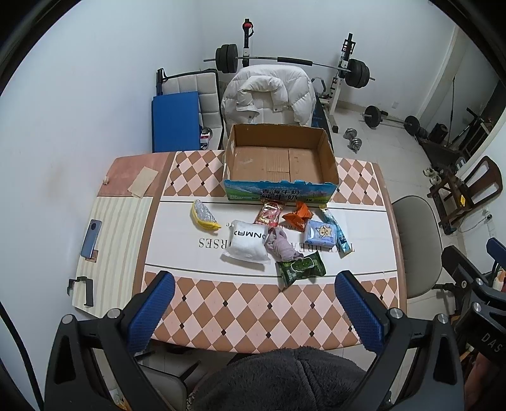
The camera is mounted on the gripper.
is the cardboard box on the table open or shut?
open at the top
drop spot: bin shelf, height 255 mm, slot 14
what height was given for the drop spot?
the height given for the drop spot is 255 mm.
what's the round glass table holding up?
the table isn't round or glass, it's rectangular with a checked pattern
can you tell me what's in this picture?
a table with a diamond-patterned top holds a cardboard box and a bunch of small packets, with barbells and chairs in the room behind and black robot arms in front.
